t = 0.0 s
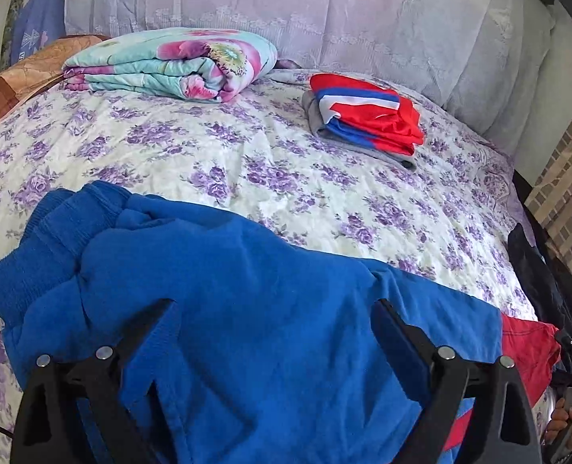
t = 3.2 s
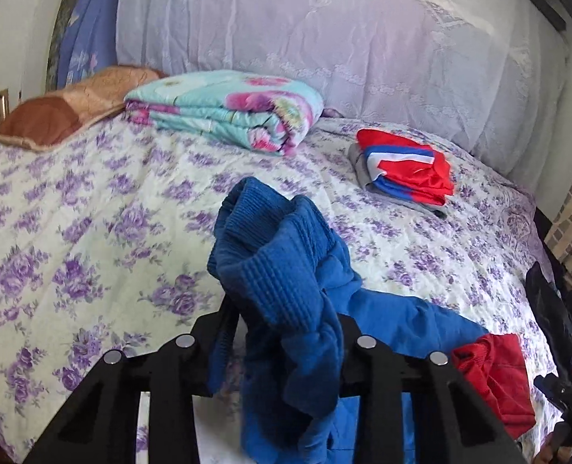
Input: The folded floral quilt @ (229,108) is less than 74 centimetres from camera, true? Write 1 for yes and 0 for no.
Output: 1
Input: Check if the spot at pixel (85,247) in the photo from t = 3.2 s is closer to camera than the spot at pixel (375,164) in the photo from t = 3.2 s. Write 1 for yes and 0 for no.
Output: 1
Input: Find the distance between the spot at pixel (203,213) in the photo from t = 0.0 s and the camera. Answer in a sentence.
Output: It's roughly 13.8 centimetres from the lens.
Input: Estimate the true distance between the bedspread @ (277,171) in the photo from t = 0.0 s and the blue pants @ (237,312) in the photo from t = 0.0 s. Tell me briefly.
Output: Somewhere around 20.4 centimetres.
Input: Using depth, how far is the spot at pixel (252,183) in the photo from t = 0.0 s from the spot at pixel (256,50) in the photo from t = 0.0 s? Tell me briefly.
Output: Close to 41.3 centimetres.
